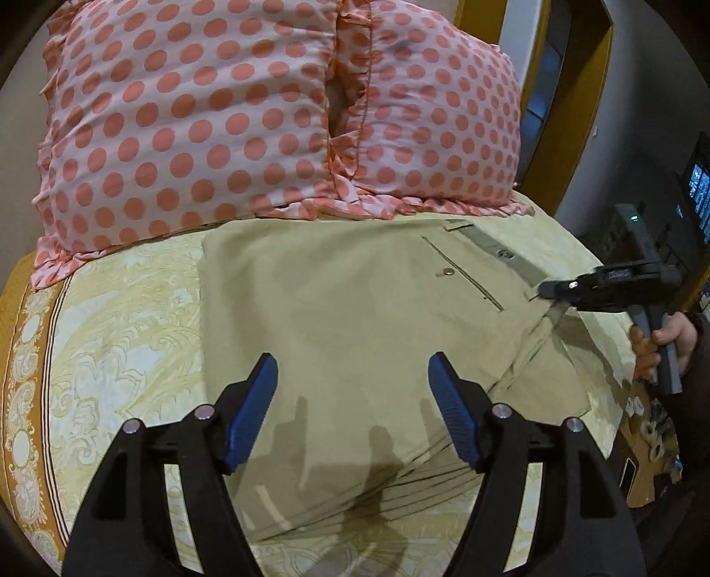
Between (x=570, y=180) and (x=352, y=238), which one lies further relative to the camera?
(x=570, y=180)

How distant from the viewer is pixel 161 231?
264 millimetres

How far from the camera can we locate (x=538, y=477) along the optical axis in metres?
0.14

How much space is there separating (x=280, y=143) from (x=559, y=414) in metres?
0.42

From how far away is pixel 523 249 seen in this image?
39.5 centimetres

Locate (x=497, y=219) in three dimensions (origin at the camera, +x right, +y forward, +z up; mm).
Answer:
(279, 468, 140)

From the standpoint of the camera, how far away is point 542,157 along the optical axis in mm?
1279

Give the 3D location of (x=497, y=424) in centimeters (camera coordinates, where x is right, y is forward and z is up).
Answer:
(4.5, 7.0, -4.2)

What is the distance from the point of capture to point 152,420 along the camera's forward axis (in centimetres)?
13.5

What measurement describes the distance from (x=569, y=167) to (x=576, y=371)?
5.369 feet

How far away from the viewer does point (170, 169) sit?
23.0 centimetres

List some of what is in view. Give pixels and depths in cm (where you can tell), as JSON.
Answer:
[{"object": "khaki pants", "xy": [355, 310], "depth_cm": 22.5}, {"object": "yellow bedspread", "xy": [111, 346]}, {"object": "polka-dot pillows", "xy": [200, 115], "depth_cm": 22.1}]

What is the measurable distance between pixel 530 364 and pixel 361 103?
427 millimetres

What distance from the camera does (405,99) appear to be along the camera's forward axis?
33.0 cm

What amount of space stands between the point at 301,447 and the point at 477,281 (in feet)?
0.78

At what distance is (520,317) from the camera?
0.754 feet

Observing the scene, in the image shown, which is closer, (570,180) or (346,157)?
(346,157)

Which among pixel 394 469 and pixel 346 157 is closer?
pixel 394 469
